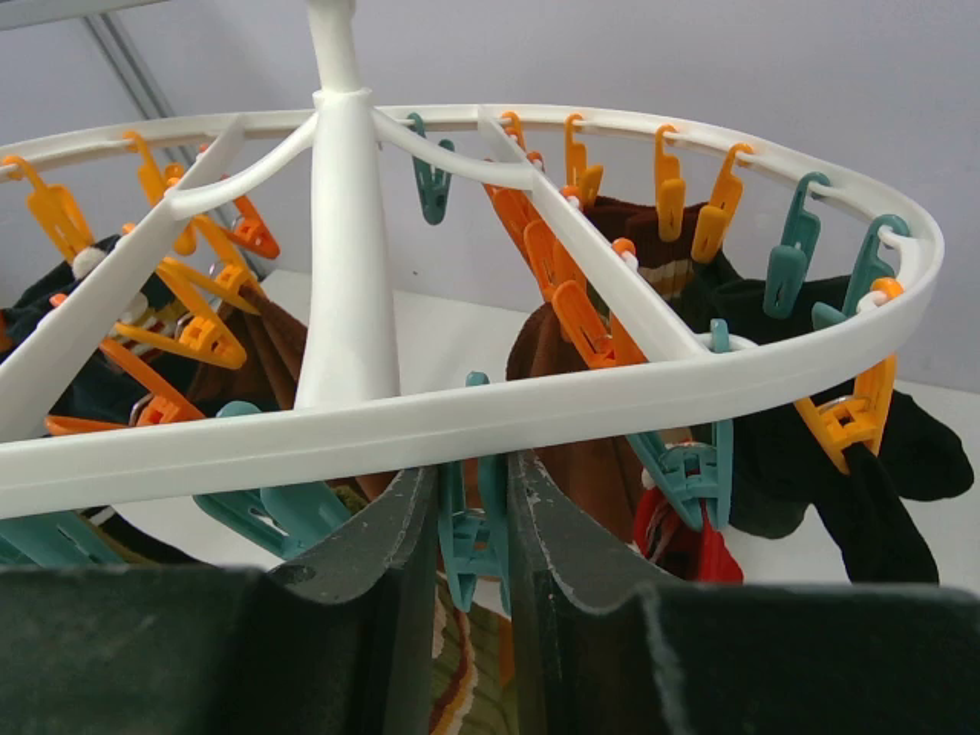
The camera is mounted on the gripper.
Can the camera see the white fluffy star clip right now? No
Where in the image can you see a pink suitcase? I don't see the pink suitcase anywhere in the frame.
